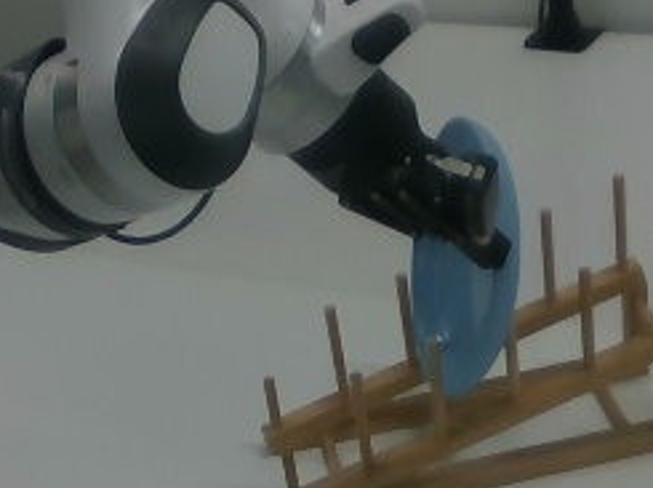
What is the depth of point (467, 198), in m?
0.957
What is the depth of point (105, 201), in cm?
83.3
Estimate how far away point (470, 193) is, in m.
0.948
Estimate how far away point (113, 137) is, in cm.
79.4
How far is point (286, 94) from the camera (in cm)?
88.7
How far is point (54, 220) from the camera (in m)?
0.861
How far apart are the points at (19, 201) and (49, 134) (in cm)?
5.1
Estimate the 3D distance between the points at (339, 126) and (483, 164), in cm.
9.1
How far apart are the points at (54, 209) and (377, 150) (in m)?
0.195
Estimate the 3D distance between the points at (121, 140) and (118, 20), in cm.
6.1
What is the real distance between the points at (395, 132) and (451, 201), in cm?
7.7
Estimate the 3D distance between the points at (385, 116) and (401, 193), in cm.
5.8
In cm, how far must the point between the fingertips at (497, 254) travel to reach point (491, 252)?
2.0
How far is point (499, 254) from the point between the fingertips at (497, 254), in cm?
2.1
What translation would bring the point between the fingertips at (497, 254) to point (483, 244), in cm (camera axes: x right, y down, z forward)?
-1.1, -0.5, -2.6
